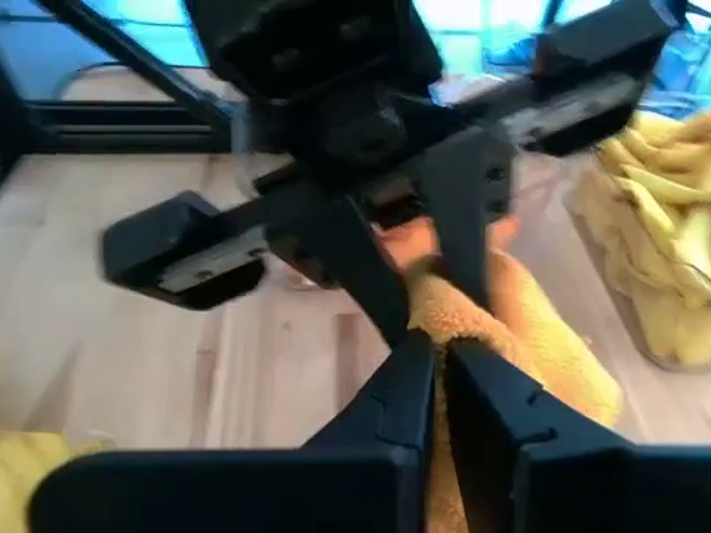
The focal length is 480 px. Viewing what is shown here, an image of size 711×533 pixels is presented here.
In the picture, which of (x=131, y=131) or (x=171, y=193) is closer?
(x=171, y=193)

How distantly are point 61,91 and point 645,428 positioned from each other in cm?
70.1

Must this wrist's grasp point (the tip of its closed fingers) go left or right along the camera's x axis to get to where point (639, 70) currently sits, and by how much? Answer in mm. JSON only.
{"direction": "right", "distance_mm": 66}

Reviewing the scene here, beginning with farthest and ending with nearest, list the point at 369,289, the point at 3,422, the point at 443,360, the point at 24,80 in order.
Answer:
1. the point at 24,80
2. the point at 3,422
3. the point at 369,289
4. the point at 443,360

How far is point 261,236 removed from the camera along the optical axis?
0.545 ft

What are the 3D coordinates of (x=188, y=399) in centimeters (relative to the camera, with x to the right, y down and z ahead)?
(-11.8, 9.5, 35.5)

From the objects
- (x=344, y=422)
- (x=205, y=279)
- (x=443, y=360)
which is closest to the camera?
(x=344, y=422)

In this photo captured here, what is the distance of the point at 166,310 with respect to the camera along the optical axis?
406 mm

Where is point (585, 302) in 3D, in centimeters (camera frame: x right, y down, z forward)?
(20.6, 3.2, 41.2)

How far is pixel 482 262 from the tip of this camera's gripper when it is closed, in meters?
0.037

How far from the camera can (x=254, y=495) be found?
3.6cm

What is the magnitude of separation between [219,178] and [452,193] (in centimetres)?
42.3

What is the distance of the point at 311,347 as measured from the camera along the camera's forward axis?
38.3 cm

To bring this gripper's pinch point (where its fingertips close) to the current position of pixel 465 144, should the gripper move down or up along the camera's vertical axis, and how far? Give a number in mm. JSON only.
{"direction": "up", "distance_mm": 53}

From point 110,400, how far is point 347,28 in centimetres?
32.7

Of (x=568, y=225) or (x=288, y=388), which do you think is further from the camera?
(x=568, y=225)

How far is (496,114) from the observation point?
148mm

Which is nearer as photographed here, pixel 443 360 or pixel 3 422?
pixel 443 360

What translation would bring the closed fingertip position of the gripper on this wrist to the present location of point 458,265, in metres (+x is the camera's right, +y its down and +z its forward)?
(0.009, -0.019, 0.028)

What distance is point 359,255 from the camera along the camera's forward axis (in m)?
0.140

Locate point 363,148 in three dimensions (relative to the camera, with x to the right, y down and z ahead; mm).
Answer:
(3, -36, 149)

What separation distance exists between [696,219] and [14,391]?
51.1cm

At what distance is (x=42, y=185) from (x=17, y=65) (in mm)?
123

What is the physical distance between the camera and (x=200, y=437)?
33.6 cm

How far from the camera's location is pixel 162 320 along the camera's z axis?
400mm

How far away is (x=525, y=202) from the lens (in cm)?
50.1
